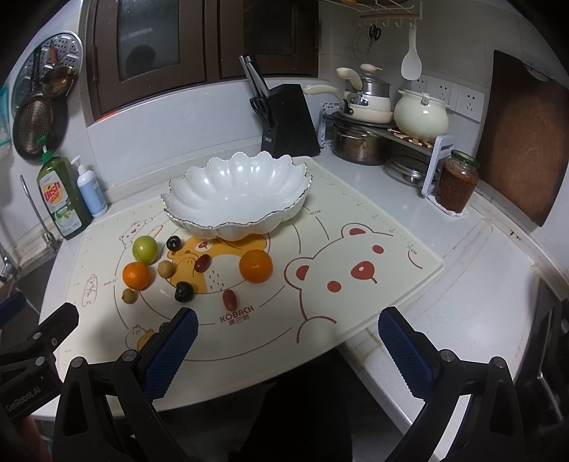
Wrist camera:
Input: From the gripper camera's point of view, where exactly is the green apple? Please answer with x, y, z in inches using the axes x forward, y left, z up.
Output: (11.8, 9.0, -0.2)
